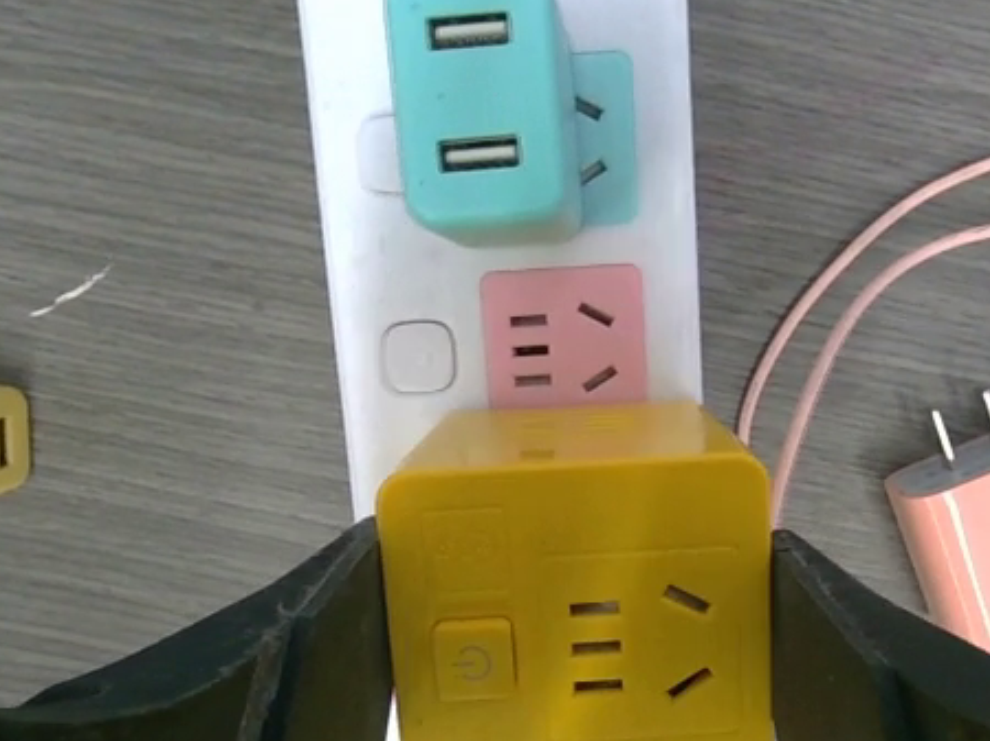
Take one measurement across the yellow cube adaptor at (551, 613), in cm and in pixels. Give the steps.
Physical span ≈ 5.7 cm
Opposite edges: (390, 624), (768, 599)
Span in pixels = √((768 − 390)² + (624 − 599)²) = 379 px
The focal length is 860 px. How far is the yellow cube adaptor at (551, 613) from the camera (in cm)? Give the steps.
Depth = focal length × physical span ÷ span in pixels = 860 × 5.7 ÷ 379 = 12.9 cm
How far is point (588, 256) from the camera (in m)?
0.178
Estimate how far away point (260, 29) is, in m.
0.199
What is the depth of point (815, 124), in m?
0.202
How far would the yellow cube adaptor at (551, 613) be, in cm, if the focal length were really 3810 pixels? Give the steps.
Depth = focal length × physical span ÷ span in pixels = 3810 × 5.7 ÷ 379 = 57.3 cm
